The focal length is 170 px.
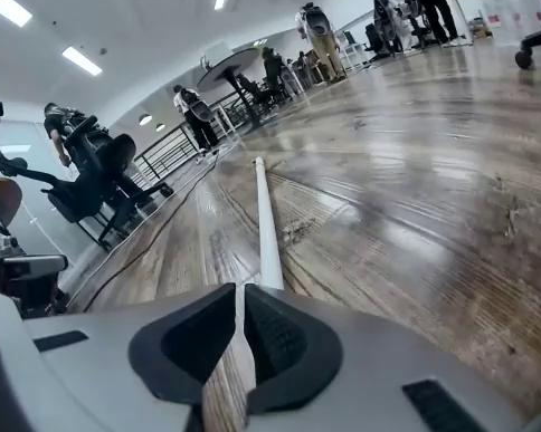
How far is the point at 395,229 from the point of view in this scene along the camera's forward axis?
0.14 m

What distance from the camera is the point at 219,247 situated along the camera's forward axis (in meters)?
0.25

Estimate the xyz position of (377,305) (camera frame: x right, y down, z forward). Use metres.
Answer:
(0.078, 0.064, 0.109)

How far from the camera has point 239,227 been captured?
269 mm

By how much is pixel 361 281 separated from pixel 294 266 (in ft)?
0.21

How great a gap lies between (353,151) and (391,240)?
0.21 m

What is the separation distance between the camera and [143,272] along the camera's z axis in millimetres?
303

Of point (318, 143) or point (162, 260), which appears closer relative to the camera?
point (162, 260)

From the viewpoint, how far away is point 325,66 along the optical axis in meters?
2.04

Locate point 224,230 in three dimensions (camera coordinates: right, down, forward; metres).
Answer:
(-0.079, 0.026, 0.284)

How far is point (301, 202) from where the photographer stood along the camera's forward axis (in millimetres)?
247

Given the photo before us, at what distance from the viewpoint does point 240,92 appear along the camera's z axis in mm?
1555

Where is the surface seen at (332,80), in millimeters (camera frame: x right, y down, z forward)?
(1052, -2070, 2178)

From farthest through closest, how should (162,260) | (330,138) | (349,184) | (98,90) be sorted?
1. (98,90)
2. (330,138)
3. (162,260)
4. (349,184)

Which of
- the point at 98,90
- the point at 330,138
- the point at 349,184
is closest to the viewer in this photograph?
the point at 349,184

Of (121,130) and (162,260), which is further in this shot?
(121,130)

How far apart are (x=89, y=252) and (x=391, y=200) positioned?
275.3 cm

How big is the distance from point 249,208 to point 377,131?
303mm

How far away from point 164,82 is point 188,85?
87.5 centimetres

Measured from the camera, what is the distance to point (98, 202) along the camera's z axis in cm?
72.2

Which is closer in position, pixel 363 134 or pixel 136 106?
pixel 363 134

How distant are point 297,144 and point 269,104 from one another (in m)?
3.76

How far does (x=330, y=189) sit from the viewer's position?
0.783ft
